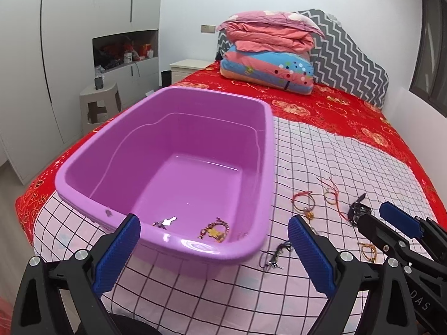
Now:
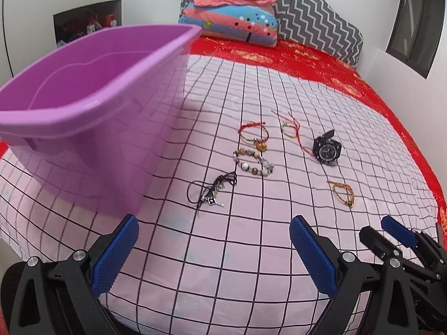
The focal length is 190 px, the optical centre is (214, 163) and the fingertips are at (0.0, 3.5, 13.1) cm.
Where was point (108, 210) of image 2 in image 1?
[191, 273]
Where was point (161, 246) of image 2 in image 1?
[237, 300]
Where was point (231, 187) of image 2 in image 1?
[288, 253]
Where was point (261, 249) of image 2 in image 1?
[308, 299]
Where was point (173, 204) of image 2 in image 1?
[246, 268]
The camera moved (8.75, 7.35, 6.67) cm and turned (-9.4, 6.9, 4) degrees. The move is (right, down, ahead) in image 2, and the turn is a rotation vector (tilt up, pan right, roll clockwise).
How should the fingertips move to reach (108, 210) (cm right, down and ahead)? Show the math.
Match in image 1: (191, 273)
Lens distortion: too large to triangulate
Depth by eye: about 21.6 cm
Right of the camera: about -14.0 cm
Down from the camera: about 6.2 cm
From the fingertips = (right, down, depth) - fingertips = (-14.0, 6.2, 21.6) - (0.0, 3.5, 13.1) = (-14.0, 2.7, 8.5) cm
Would the fingertips close on that exact spot? no
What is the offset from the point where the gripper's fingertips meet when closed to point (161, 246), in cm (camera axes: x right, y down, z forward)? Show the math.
Match in image 1: (237, 300)
Lens distortion: too large to triangulate
Depth by eye: about 21.9 cm
Right of the camera: about -6.8 cm
Down from the camera: about 10.6 cm
From the fingertips = (right, down, depth) - fingertips = (-6.8, 10.6, 21.9) - (0.0, 3.5, 13.1) = (-6.8, 7.1, 8.8) cm
Would the fingertips close on that exact spot? no
